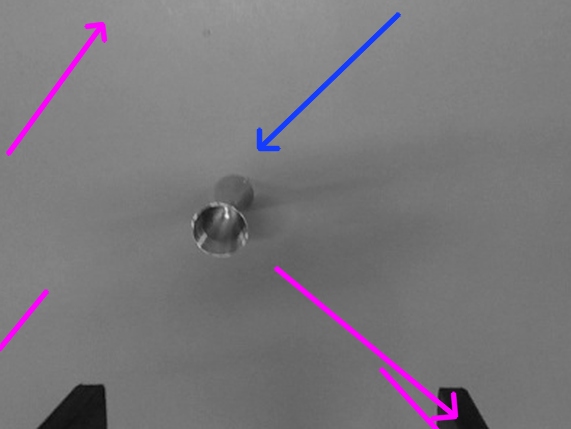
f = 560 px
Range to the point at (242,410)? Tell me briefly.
Maybe 67.0 cm.
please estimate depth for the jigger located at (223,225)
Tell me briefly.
49.4 cm or so.
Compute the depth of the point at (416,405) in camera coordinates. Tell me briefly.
I'd estimate 66.6 cm.
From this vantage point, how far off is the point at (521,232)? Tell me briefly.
59.8 cm from the camera.
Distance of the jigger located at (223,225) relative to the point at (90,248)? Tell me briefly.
The distance is about 19.3 cm.
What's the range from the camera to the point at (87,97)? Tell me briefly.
Looks like 56.0 cm.
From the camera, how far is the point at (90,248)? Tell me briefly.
I'd estimate 60.9 cm.
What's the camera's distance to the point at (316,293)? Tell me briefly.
Close to 62.3 cm.
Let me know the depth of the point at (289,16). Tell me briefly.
Roughly 53.3 cm from the viewpoint.
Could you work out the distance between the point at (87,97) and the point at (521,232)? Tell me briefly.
Just about 47.3 cm.
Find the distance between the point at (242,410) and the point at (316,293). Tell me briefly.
Looks like 17.1 cm.
